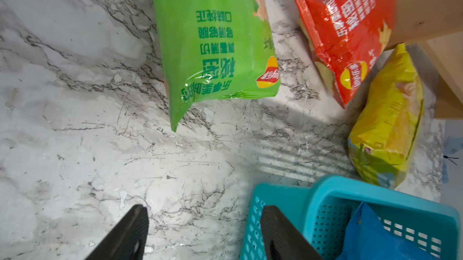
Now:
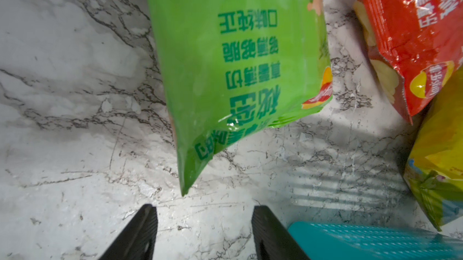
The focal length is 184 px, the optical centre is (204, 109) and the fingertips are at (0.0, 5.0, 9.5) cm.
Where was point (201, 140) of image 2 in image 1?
[184, 86]
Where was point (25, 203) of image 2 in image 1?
[54, 142]
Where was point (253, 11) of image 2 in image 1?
[216, 11]
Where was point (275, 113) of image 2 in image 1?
[233, 78]
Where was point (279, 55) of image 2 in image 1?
[233, 39]
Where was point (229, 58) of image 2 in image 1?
[202, 36]
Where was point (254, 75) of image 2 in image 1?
[217, 48]
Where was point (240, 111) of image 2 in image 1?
[208, 69]
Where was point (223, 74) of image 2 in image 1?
[199, 45]
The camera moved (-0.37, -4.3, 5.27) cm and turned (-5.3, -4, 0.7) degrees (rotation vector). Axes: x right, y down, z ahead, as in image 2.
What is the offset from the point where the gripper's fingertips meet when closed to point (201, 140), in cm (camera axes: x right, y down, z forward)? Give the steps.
Match in image 1: (184, 86)
Lens distortion: small
Corrected for the turn = (184, 86) rotated by (5.3, 4, -0.7) degrees = (196, 69)
Disparity in y = 69 - 140 = -71 px
Pixels from centre = 69 - 109 = -40 px
Depth = (focal length × move down - pixels from centre × move ahead) / disparity = (184 × (-4.3) - (-40) × 5.27) / (-71) = (-791.2 - (-210.8)) / (-71) = -580.4 / (-71) = 8.2 cm
Right of the camera = (x - centre x) × depth / focal length = (201 - 204) × 8.2 / 184 = -0.1 cm
Down from the camera = (y - centre y) × depth / focal length = (140 - 109) × 8.2 / 184 = 1.4 cm
Offset = (right, down, depth) - fingertips = (-0.1, 1.4, 8.2) - (0.0, 5.0, 9.5) = (-0.1, -3.6, -1.3) cm
If I closed now, would that point be between the fingertips? no
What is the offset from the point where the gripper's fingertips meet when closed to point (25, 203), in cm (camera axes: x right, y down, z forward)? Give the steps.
Match in image 1: (54, 142)
Lens distortion: small
Corrected for the turn = (54, 142) rotated by (5.3, 4, -0.7) degrees = (76, 125)
Disparity in y = 125 - 203 = -78 px
Pixels from centre = 125 - 109 = 16 px
Depth = (focal length × move down - pixels from centre × move ahead) / disparity = (184 × (-4.3) - 16 × 5.27) / (-78) = (-791.2 - 84.32) / (-78) = -875.52 / (-78) = 11.2 cm
Right of the camera ≈ -10.9 cm
Down from the camera ≈ 5.4 cm
Offset = (right, down, depth) - fingertips = (-10.9, 5.4, 11.2) - (0.0, 5.0, 9.5) = (-10.9, 0.4, 1.7) cm
If I closed now, would that point be between the fingertips? no
